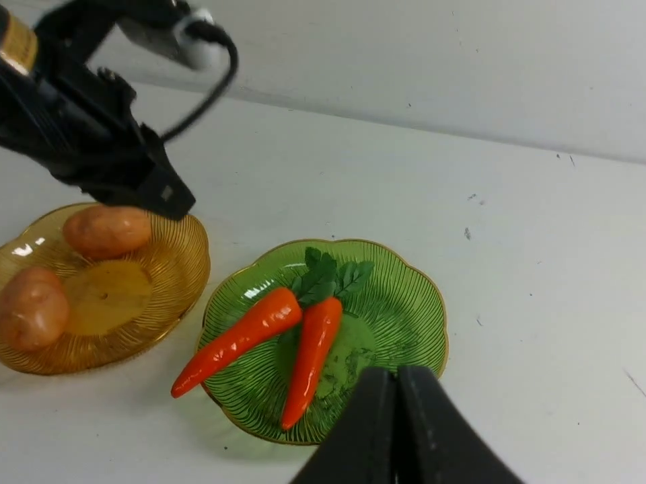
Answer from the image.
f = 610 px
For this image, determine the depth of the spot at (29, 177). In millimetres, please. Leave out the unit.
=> 883
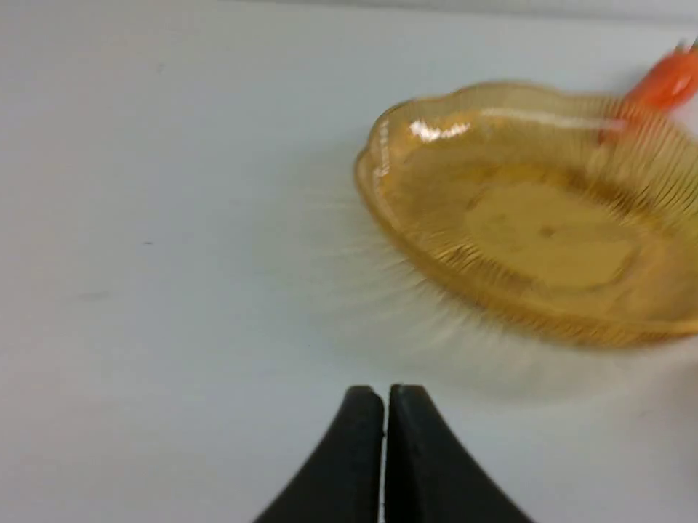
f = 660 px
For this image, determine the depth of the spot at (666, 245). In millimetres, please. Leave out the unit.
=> 383
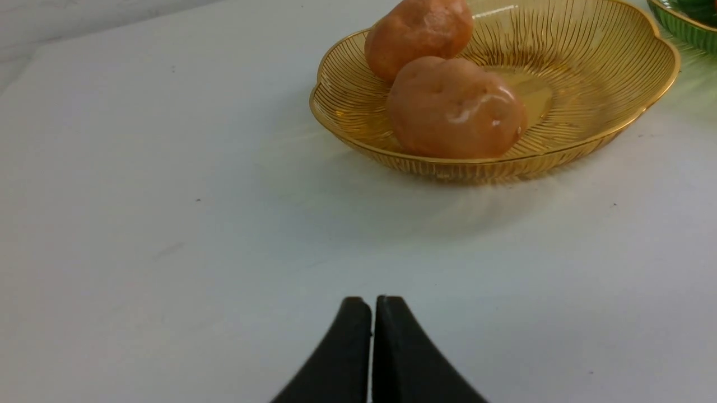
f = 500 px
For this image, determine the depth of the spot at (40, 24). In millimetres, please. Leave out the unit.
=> 694
